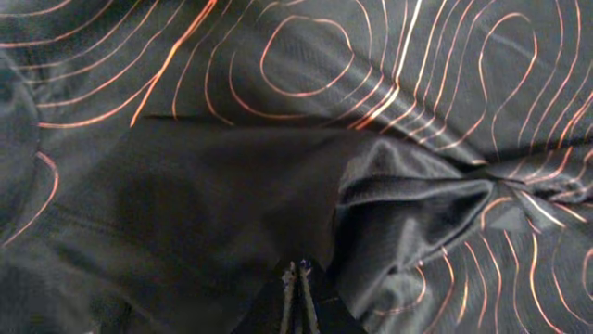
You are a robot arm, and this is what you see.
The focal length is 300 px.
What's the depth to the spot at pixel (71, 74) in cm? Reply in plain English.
From where the picture was taken, the spot at pixel (71, 74) is about 11.6 cm away.
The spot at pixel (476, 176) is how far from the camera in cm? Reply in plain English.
The spot at pixel (476, 176) sits 14.3 cm from the camera.
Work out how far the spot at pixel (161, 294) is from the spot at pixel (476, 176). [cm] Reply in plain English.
The actual distance between the spot at pixel (161, 294) and the spot at pixel (476, 176) is close to 14.6 cm.
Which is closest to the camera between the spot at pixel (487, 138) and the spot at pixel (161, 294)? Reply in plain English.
From the camera's viewpoint, the closer of the spot at pixel (487, 138) and the spot at pixel (161, 294) is the spot at pixel (161, 294).
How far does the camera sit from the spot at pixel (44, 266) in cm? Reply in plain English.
Measured from the camera, the spot at pixel (44, 266) is 10.8 cm away.
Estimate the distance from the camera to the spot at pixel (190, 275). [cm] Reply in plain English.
The camera sees the spot at pixel (190, 275) at a depth of 11.3 cm.
